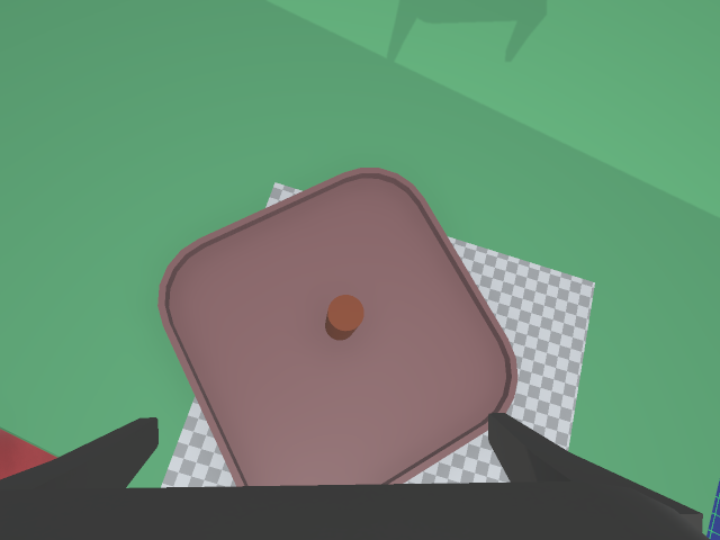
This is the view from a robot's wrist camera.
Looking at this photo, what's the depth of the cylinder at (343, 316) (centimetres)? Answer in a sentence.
The distance from the camera to the cylinder at (343, 316) is 34.5 cm.
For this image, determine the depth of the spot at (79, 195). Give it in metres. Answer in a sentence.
The depth of the spot at (79, 195) is 0.435 m.
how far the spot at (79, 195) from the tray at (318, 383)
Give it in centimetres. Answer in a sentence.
The Euclidean distance from the spot at (79, 195) to the tray at (318, 383) measures 29.1 cm.
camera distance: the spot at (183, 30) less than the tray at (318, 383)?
Nope.
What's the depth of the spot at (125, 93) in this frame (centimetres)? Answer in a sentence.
From where the picture was taken, the spot at (125, 93) is about 46.4 cm away.
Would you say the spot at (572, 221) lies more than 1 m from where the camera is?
Nope.
